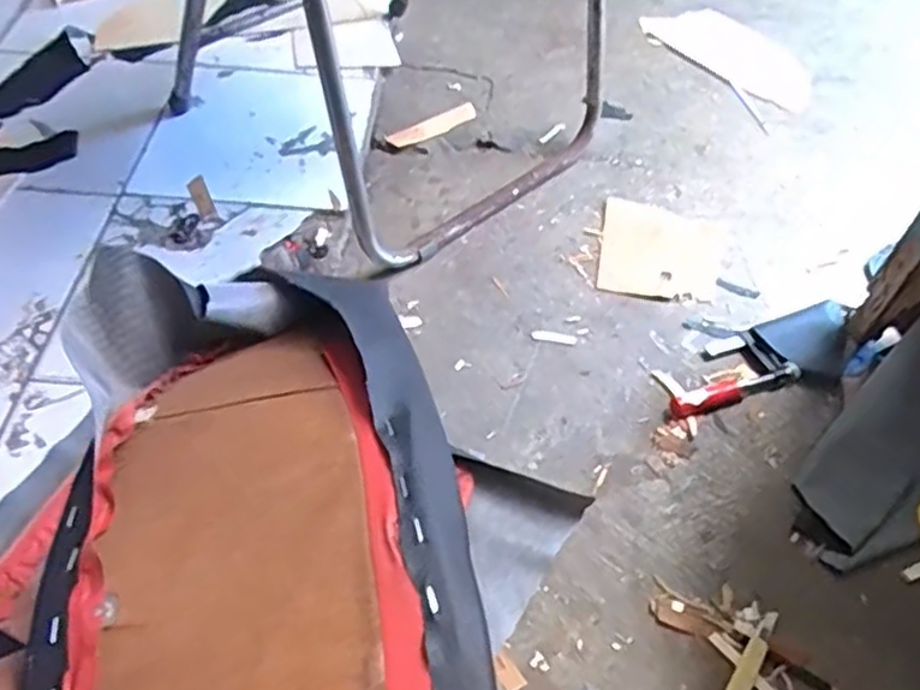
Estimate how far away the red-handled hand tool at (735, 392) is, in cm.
83.8
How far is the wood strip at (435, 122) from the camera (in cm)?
112.4
